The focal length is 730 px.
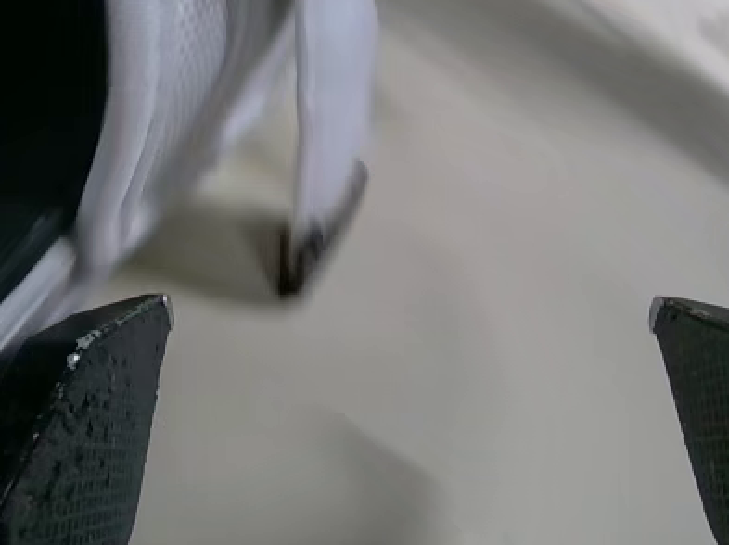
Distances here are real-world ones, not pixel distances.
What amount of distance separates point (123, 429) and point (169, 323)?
23mm

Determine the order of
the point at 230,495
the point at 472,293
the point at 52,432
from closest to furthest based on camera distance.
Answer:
the point at 52,432, the point at 230,495, the point at 472,293

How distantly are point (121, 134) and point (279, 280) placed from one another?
46mm

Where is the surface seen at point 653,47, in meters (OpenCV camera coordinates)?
(0.109, -0.085, 0.277)

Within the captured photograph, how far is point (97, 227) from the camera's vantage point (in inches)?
3.18

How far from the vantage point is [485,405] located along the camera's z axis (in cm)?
12.4

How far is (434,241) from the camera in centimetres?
13.9

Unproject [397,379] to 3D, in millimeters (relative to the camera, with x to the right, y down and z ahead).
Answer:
(5, 17, 117)

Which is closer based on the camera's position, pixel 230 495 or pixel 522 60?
pixel 230 495

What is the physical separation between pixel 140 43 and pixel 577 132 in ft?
0.51

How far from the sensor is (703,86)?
0.28 m

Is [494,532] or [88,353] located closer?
[88,353]

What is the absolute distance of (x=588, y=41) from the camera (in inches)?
9.56

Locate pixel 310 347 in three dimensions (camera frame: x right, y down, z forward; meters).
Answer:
(-0.008, 0.011, 0.111)

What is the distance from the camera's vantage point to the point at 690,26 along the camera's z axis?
32.0 cm

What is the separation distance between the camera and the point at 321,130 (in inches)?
4.39

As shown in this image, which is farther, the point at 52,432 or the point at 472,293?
the point at 472,293

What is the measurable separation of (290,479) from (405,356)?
31 mm

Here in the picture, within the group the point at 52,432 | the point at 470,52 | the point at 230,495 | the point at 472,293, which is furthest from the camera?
the point at 470,52

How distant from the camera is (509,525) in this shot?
0.370 feet

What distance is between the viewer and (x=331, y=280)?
4.74 inches
